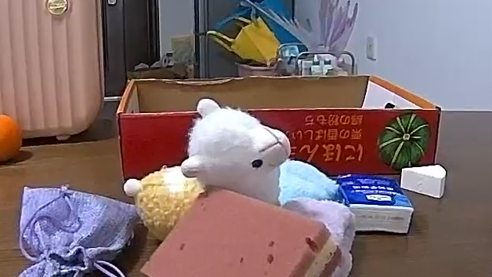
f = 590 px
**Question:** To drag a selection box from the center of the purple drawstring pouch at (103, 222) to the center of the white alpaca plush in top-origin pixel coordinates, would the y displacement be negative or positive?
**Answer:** Negative.

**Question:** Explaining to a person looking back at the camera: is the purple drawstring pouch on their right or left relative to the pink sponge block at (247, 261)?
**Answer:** Right.

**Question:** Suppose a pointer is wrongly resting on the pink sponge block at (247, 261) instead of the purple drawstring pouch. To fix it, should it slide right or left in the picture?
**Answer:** Left.

